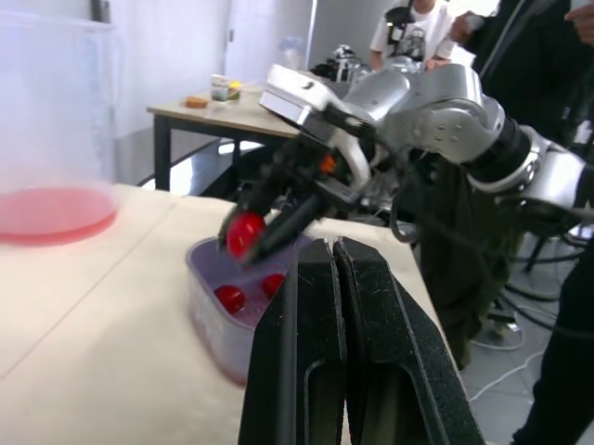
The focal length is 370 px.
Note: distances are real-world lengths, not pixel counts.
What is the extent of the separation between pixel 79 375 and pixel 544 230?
41.1cm

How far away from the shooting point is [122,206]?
22.82 inches

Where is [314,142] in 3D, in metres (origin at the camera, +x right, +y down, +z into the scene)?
(0.009, -0.056, 0.243)

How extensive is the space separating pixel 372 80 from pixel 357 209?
101 millimetres

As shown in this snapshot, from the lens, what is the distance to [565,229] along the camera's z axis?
0.311 meters

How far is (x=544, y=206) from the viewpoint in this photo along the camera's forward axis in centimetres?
30.5

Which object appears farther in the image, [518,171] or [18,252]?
[18,252]

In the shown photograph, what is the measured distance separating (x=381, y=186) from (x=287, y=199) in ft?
0.232

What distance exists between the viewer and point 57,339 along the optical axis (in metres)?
0.325

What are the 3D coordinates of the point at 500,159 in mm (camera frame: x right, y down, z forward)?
(162, -55, 296)

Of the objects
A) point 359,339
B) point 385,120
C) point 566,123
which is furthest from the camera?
point 566,123

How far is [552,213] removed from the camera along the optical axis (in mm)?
305

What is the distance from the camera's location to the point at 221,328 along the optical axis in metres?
0.278

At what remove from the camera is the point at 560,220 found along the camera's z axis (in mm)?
306

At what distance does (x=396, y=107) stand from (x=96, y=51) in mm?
364

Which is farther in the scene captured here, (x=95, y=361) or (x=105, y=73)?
(x=105, y=73)

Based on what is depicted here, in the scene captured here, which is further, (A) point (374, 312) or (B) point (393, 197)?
(B) point (393, 197)

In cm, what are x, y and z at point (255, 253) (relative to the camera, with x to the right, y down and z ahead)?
(-3.0, 1.8, 24.5)

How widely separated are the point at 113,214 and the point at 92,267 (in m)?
0.132

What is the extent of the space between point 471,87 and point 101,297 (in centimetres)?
39.6

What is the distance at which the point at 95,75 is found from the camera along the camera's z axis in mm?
430

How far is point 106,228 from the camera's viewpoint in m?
0.512

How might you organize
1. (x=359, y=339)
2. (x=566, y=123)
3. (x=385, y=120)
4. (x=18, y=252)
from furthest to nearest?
(x=566, y=123) → (x=18, y=252) → (x=385, y=120) → (x=359, y=339)
